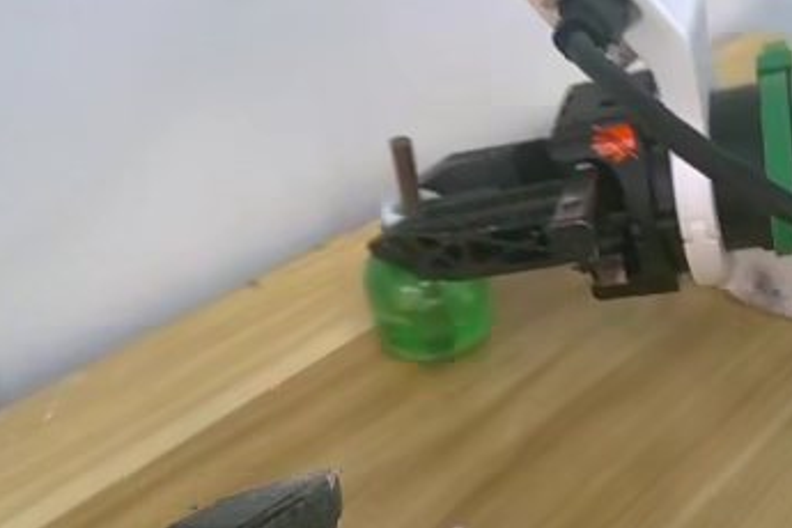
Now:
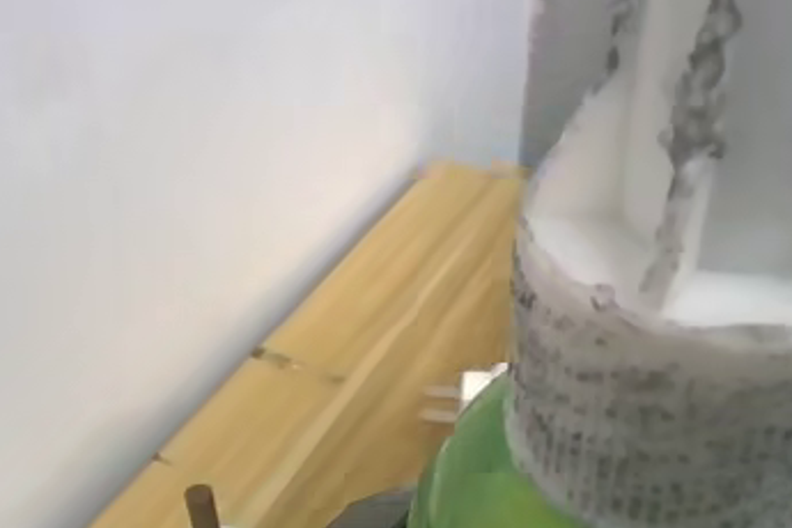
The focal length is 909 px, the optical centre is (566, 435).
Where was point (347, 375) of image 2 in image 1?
hidden
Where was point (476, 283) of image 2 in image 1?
hidden
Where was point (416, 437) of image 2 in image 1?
hidden
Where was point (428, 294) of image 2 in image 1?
hidden
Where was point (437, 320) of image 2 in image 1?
hidden
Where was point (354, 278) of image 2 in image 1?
hidden
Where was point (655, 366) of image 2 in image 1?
out of view
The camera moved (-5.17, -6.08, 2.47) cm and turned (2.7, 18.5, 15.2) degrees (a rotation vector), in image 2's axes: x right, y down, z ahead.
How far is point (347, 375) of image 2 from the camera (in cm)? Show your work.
Same point in image 1: hidden, so can't triangulate
Estimated depth ≈ 37.3 cm
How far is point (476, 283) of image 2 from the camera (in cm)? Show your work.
Same point in image 1: hidden, so can't triangulate
Estimated depth ≈ 43.9 cm
